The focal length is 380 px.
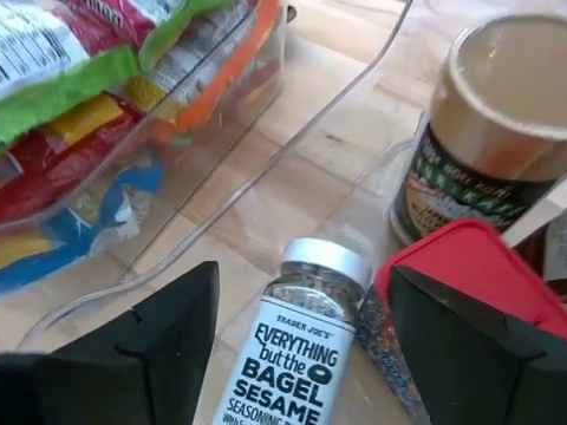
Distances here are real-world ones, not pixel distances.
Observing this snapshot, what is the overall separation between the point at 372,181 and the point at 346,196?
2.0 cm

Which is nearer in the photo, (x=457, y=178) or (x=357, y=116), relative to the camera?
(x=457, y=178)

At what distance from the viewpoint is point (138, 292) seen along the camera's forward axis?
0.221 meters

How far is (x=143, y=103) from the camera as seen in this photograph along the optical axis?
0.628 ft

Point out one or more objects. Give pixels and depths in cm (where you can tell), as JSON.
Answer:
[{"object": "tan-lidded dark-labelled jar", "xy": [506, 118], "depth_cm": 12.0}, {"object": "red-lidded container", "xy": [488, 294]}]

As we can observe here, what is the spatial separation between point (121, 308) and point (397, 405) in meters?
0.156

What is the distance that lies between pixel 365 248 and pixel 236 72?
12.6cm

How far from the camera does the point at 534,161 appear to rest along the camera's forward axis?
126 millimetres

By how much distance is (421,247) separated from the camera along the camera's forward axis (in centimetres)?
13.2

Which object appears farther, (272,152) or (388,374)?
(272,152)

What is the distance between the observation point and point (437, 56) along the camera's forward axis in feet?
0.961

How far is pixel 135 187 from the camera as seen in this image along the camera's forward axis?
201 millimetres

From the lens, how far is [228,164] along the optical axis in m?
0.257

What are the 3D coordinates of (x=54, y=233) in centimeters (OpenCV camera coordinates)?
(-11.0, 1.0, 17.9)

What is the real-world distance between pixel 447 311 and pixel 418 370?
2.0cm

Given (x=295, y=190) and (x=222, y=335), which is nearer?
(x=222, y=335)

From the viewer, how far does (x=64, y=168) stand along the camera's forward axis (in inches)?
6.70

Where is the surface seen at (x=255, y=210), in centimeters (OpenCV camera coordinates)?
(-1.8, -0.1, 24.1)
